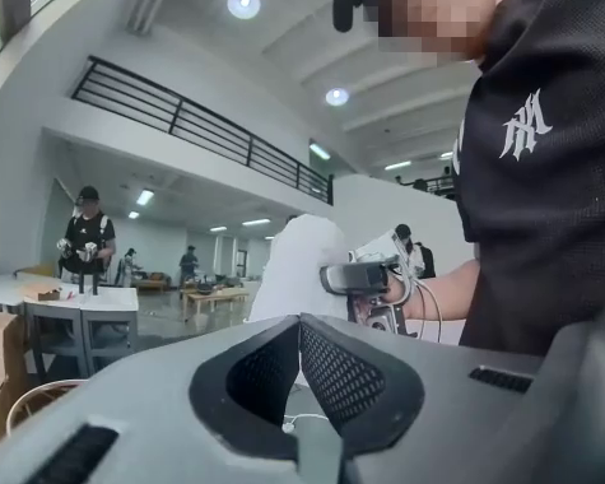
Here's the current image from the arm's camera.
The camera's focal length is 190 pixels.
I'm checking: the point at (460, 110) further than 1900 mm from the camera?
Yes

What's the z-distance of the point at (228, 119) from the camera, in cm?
Roughly 317.2 cm from the viewpoint.

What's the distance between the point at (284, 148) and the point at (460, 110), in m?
I'd say 6.390 m.

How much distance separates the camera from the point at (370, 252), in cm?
Roughly 28.7 cm from the viewpoint.

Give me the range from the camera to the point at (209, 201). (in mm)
It's roughly 4424 mm from the lens.

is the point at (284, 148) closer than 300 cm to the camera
No

